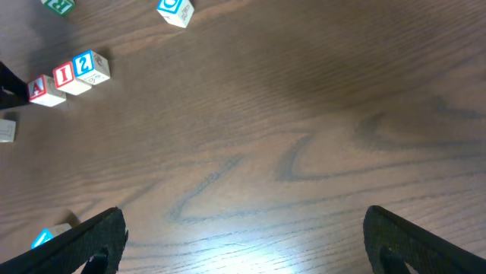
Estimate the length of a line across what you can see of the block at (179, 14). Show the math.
Physical span ≈ 3.9 cm
Opposite edges: (161, 14), (192, 14)
Span in the image = 192 − 161 = 31 px
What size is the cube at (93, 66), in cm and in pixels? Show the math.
Physical span ≈ 4.4 cm
Opposite edges: (75, 76), (106, 60)
Span in the image = √((106 − 75)² + (76 − 60)²) = 35 px
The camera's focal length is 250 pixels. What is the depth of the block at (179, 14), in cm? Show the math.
Depth = focal length × physical span / span in the image = 250 × 3.9 / 31 = 31.5 cm
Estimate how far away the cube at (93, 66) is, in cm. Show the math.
Depth = focal length × physical span / span in the image = 250 × 4.4 / 35 = 31.4 cm
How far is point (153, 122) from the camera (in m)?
0.32
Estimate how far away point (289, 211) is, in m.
0.26
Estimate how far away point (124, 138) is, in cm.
32.0
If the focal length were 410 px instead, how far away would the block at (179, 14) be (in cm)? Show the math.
Depth = focal length × physical span / span in the image = 410 × 3.9 / 31 = 51.6 cm
